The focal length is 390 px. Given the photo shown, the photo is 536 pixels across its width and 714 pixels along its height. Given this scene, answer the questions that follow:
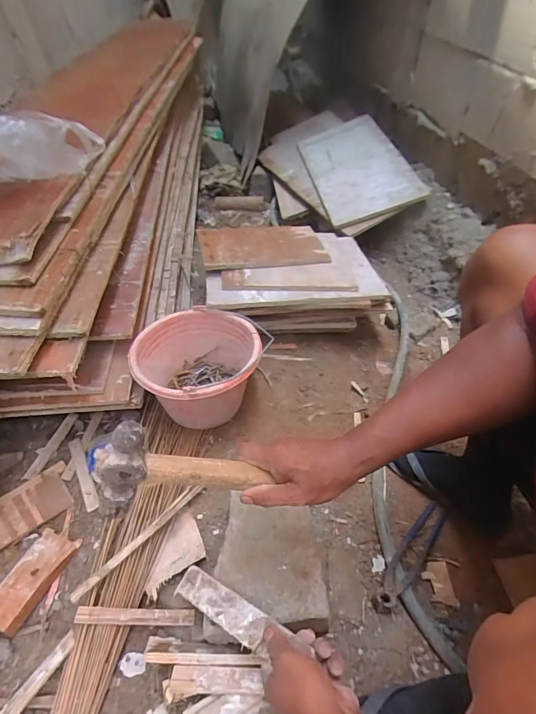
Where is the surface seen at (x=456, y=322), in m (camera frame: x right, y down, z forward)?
(0.539, -0.097, 1.121)

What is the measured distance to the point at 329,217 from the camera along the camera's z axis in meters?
1.36

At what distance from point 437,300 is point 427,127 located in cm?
60.3

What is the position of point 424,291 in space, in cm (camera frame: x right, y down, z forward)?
(48.7, -20.2, 121.8)

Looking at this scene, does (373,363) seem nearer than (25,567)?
No

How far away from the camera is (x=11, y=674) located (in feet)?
1.85

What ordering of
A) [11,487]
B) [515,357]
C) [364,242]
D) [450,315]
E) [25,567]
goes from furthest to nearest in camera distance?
[364,242]
[450,315]
[11,487]
[25,567]
[515,357]

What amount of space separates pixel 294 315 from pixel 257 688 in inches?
27.26

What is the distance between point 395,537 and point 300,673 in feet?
1.20

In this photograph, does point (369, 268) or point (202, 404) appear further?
point (369, 268)

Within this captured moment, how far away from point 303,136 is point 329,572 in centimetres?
170.6

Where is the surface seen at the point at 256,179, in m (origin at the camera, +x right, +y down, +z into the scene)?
(-0.053, -0.785, 1.730)

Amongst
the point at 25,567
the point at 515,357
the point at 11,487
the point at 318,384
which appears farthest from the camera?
the point at 318,384

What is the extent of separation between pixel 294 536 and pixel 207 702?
222 millimetres

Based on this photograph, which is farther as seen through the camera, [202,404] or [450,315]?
[450,315]

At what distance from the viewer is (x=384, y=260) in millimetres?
1316

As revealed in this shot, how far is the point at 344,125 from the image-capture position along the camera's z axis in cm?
161.7

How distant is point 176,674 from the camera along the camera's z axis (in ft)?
1.66

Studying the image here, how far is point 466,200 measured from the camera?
1.17 m

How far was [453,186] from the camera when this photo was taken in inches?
47.87

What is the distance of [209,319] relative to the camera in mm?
882

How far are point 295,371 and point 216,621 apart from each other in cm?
57.5

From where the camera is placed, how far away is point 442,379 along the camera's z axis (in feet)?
1.34
